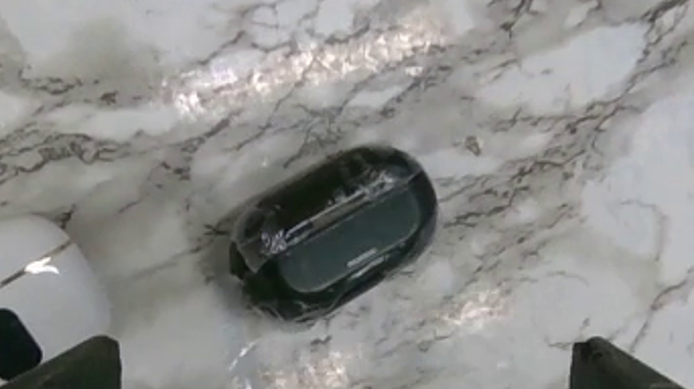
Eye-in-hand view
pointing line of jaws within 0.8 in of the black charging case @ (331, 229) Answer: Nope
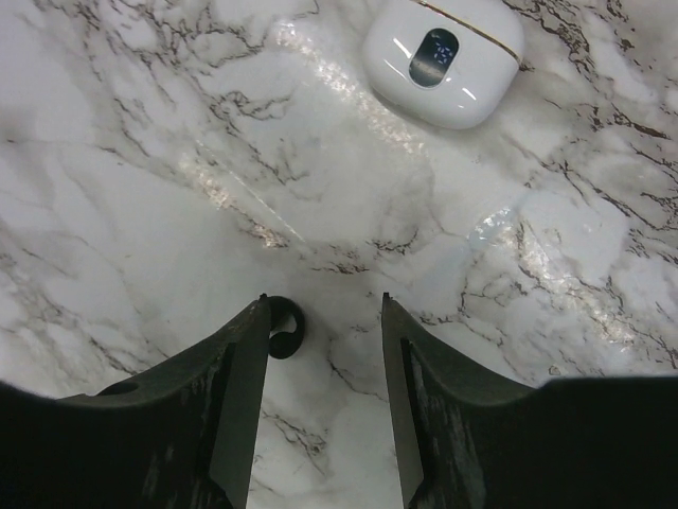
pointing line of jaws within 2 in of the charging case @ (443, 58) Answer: Nope
